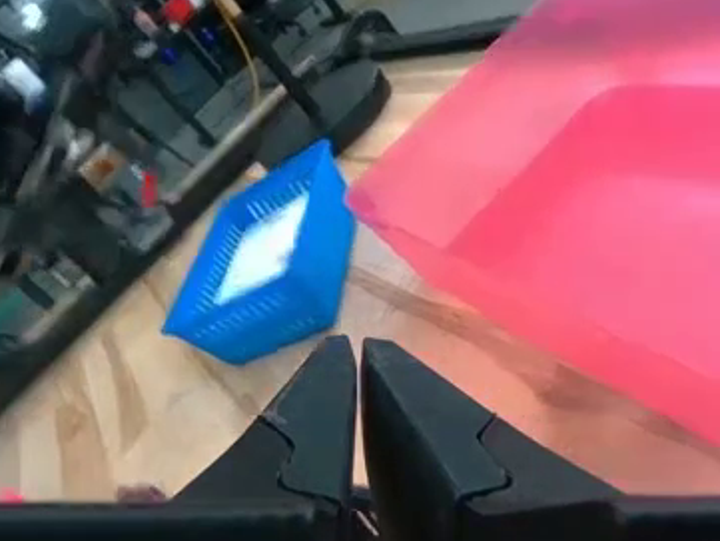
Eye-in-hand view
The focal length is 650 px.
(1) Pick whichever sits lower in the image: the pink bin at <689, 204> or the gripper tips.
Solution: the gripper tips
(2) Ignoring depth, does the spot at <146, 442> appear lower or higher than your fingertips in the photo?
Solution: lower
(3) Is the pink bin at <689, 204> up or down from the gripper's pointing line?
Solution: down
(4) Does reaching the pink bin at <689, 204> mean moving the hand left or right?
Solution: right
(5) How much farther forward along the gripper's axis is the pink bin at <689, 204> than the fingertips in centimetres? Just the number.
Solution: 18.4
